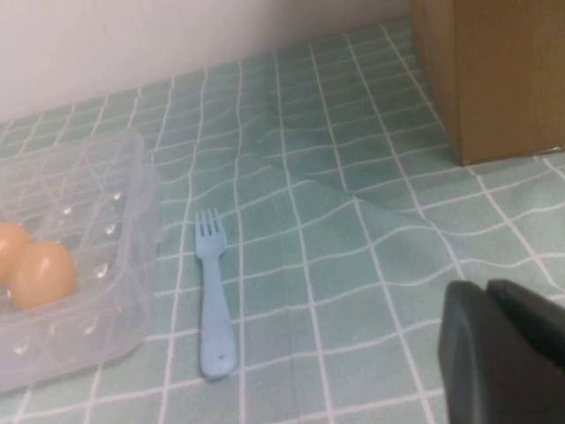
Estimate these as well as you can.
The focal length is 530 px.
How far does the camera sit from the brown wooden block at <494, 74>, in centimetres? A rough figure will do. 37 centimetres
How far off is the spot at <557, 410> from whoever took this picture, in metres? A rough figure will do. 0.07 metres
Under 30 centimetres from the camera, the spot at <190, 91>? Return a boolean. false
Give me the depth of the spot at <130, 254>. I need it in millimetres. 342 millimetres
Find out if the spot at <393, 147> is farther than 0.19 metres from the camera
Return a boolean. true
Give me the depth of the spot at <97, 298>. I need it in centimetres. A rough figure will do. 32 centimetres
